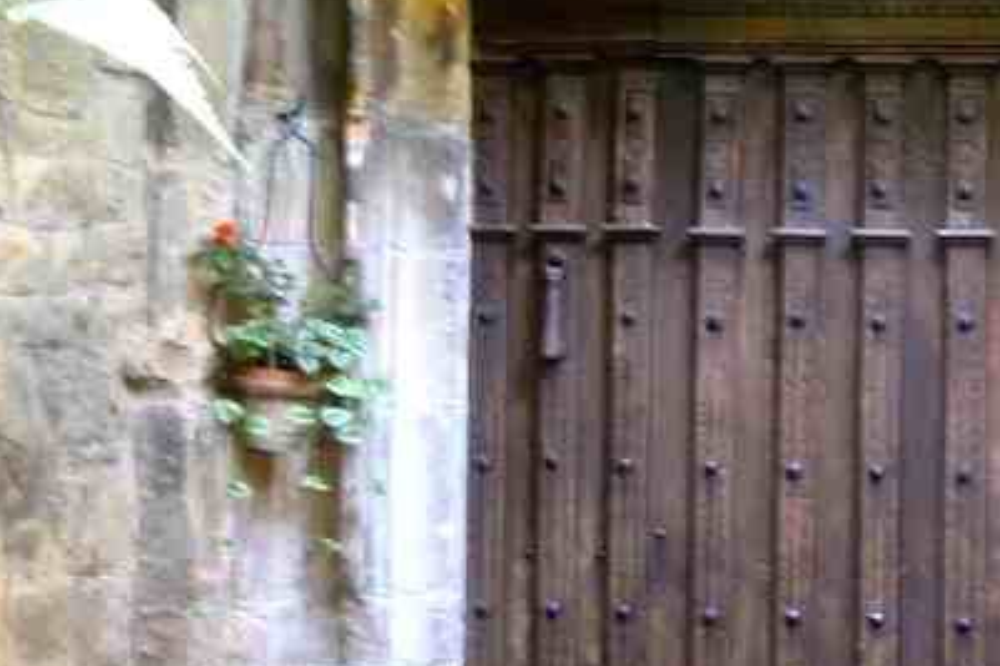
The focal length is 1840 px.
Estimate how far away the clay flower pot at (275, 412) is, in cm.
295.7
